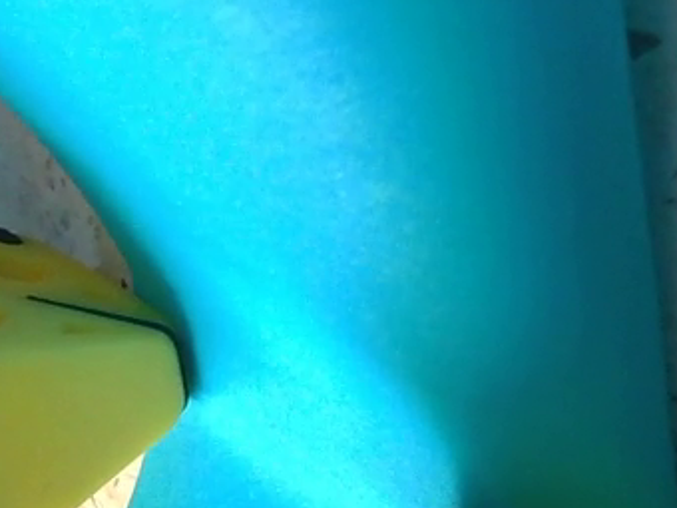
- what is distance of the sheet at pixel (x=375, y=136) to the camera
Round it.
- 3 in
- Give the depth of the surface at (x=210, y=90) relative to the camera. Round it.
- 4 in
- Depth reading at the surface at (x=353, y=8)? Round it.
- 3 in
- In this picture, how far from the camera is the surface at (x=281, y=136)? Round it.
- 3 in
